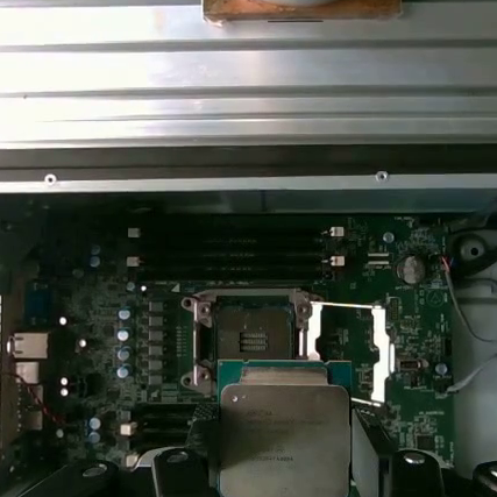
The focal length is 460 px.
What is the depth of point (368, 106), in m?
0.363
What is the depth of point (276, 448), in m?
0.150
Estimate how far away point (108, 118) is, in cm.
36.6
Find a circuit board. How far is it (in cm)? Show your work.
Pixel: (122, 274)
Edge pixels: (50, 339), (450, 335)
Size in pixels = √((450 - 50)² + (339 - 335)²) = 400 px
Actual size ≈ 28.4 cm
Depth = focal length · actual size / size in pixels = 460 · 28.4 / 400 = 32.7 cm
